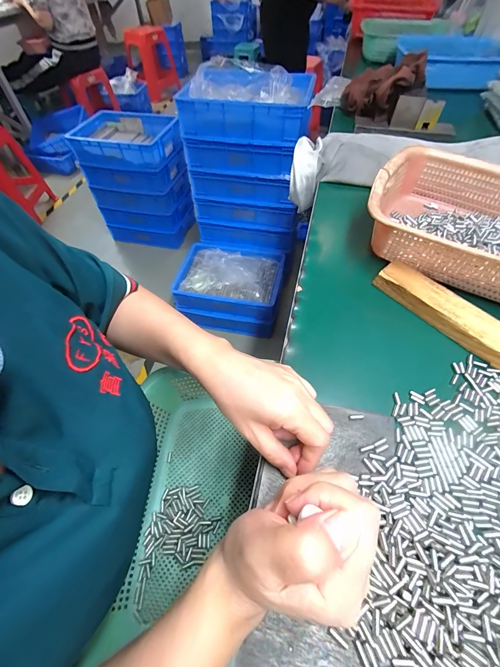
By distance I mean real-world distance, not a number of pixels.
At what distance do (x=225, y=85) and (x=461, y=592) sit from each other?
4.280ft

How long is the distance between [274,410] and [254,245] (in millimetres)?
1096

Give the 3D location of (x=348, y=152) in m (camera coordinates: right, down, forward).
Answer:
(0.173, -0.319, 0.527)

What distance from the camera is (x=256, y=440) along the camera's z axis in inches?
9.61

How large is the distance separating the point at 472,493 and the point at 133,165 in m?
1.475

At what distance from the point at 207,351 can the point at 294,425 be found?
0.319 feet

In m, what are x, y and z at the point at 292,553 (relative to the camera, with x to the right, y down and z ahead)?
(0.017, 0.091, 0.123)

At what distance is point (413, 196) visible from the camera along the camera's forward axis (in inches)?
19.13

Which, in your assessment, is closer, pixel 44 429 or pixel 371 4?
pixel 44 429

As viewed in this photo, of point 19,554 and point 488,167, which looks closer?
point 19,554

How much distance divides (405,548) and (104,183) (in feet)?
5.248

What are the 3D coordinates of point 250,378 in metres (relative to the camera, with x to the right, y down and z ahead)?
(0.000, 0.037, 0.243)

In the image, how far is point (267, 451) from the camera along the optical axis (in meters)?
0.245

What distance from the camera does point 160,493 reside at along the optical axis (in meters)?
0.376

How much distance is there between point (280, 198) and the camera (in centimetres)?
106.7

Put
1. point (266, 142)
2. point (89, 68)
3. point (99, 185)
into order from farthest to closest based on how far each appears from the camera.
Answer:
1. point (89, 68)
2. point (99, 185)
3. point (266, 142)

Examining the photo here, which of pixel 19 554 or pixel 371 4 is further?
pixel 371 4

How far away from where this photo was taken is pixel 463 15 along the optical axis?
42.88 inches

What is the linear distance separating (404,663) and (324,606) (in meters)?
0.128

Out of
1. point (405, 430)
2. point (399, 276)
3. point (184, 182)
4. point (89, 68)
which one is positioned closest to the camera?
point (405, 430)

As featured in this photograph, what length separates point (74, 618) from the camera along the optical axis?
17.7cm

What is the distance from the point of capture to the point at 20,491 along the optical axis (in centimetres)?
17.3

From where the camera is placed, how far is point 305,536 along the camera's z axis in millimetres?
125
